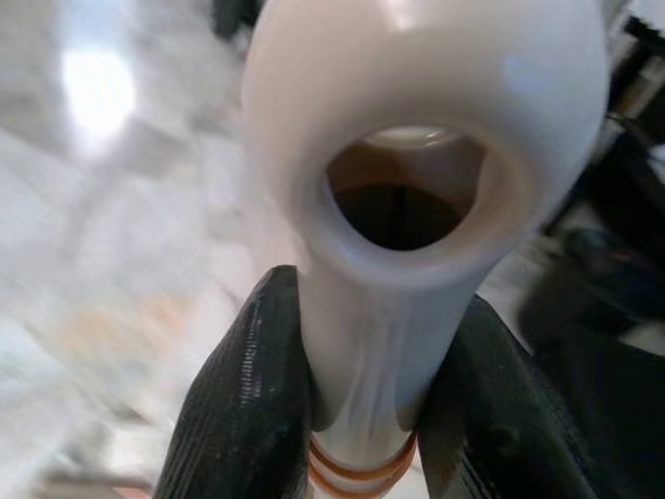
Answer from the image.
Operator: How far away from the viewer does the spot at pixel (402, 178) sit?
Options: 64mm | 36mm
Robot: 64mm
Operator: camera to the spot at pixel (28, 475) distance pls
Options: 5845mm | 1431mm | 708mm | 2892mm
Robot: 708mm
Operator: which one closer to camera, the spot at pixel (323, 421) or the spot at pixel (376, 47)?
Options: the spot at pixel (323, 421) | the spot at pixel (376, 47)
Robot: the spot at pixel (376, 47)
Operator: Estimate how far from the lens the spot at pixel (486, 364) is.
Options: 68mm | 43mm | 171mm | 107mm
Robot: 68mm
